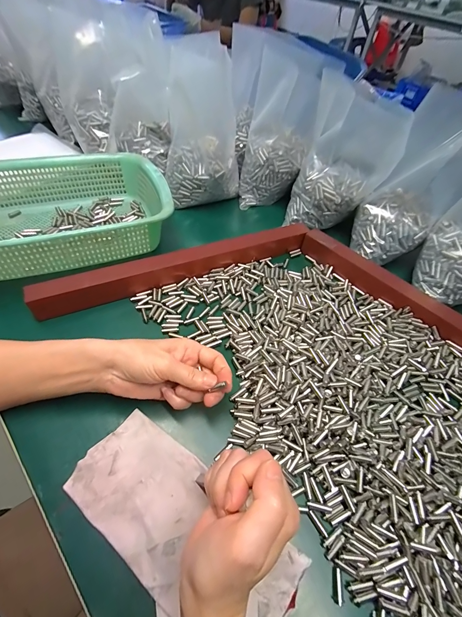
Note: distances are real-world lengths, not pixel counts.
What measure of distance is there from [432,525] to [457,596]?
42 mm

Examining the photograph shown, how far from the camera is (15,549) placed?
35.1cm

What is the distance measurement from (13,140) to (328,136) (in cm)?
61.3

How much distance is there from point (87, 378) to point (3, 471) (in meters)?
0.338

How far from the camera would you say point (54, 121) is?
0.624 m

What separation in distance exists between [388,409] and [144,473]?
258 mm

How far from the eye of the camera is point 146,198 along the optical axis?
496mm

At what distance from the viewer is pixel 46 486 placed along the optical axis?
24.4cm

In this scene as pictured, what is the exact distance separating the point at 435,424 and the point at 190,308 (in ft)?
0.998

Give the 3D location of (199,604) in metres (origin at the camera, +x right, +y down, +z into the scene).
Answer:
(-0.017, 0.161, 0.153)

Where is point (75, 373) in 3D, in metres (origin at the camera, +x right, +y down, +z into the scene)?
(-0.143, 0.060, 0.259)

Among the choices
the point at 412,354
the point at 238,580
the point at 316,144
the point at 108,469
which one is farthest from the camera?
the point at 316,144

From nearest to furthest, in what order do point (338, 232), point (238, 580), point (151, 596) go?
point (238, 580) < point (151, 596) < point (338, 232)

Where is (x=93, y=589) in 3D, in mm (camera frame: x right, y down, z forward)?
(-101, 206, 207)

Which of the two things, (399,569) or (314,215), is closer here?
(399,569)

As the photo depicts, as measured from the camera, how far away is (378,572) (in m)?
0.220

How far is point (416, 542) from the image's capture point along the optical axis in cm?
23.0

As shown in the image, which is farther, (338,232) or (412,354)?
(338,232)

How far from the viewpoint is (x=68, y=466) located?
0.255m

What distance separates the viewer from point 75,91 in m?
0.581

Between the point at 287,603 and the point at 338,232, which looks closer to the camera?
the point at 287,603

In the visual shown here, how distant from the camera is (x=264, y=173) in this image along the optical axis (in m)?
0.502

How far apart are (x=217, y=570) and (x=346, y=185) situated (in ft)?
1.601
